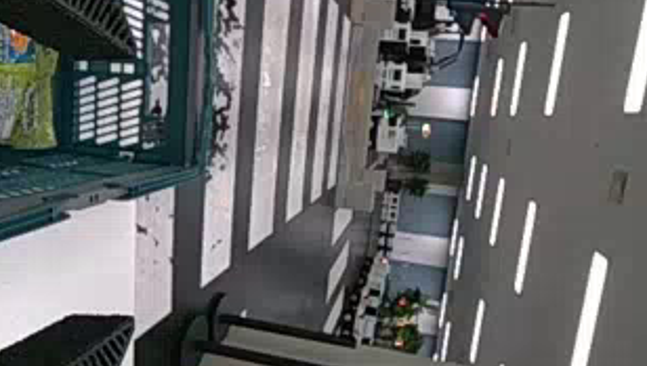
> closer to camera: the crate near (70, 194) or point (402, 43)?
The crate near (70, 194)
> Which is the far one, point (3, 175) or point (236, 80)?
Point (236, 80)
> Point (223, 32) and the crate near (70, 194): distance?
2.37 metres
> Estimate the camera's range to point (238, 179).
2.94 metres
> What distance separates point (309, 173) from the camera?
4.91 metres
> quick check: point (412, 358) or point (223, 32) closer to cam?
Point (223, 32)
